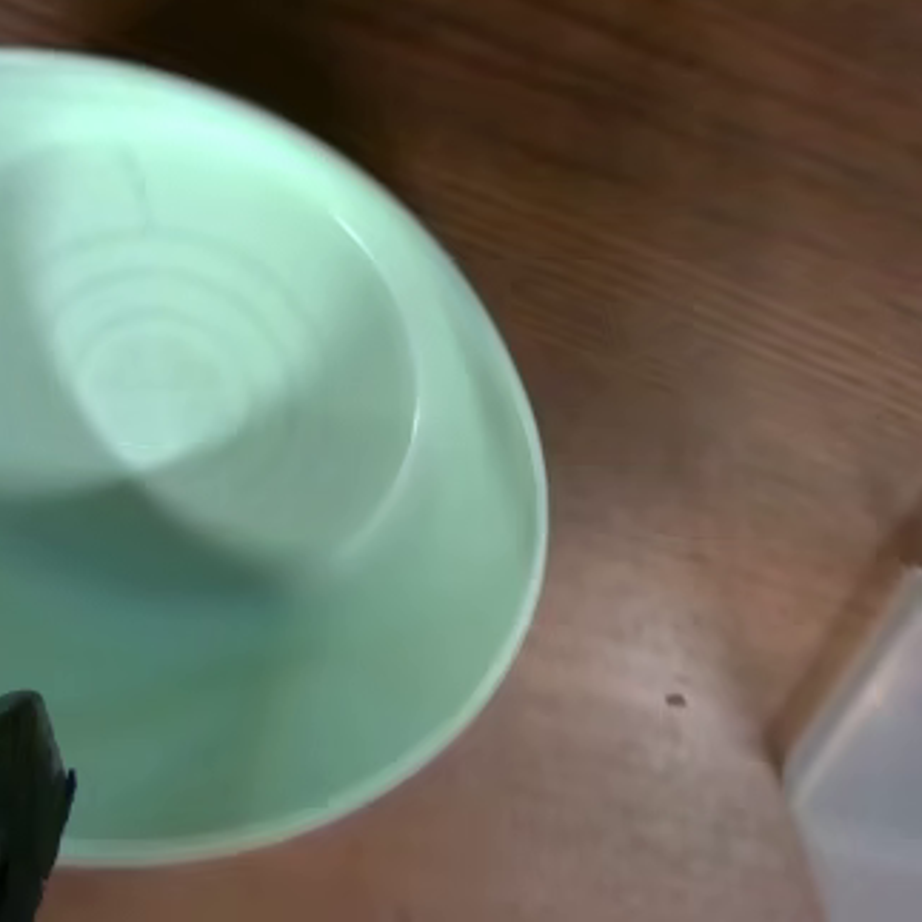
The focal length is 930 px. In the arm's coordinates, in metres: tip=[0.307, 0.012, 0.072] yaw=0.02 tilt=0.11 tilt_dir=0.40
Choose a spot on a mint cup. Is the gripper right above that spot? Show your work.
Mint cup: at (69, 432)
Spot straight below the gripper: (471, 470)
Error right in the image ≈ -0.070 m
Error up in the image ≈ -0.002 m
Image right, in the arm's axes = (cos(yaw), sin(yaw)) = (cos(0.02), sin(0.02)) = (1.000, 0.020)
Image up, in the arm's axes = (-sin(yaw), cos(yaw)) = (-0.020, 1.000)
Move = error right * image right + error up * image up = -0.070 * (1.000, 0.020) + (-0.002) * (-0.020, 1.000) = (-0.070, -0.003) m
Target = tip + move = (0.307, 0.012) + (-0.070, -0.003) = (0.237, 0.009) m
Distance to move = sqrt((-0.070)^2 + (-0.003)^2) = 0.070 m
Lined up (within 0.02 m)? 0.070 >= 0.02, so no
